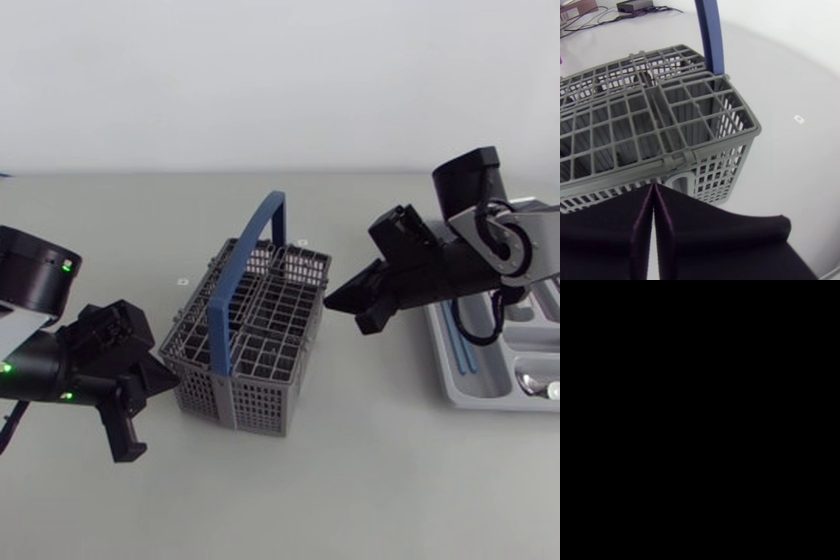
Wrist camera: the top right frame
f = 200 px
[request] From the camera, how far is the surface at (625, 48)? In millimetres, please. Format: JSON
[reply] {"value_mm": 491}
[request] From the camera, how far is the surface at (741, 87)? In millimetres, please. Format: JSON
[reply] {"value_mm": 357}
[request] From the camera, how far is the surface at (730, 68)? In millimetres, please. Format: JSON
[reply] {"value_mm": 405}
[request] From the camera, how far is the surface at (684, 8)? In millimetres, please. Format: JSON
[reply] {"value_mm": 748}
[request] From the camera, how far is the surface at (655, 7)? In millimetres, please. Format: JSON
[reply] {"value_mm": 789}
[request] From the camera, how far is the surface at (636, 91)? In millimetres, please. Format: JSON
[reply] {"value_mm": 149}
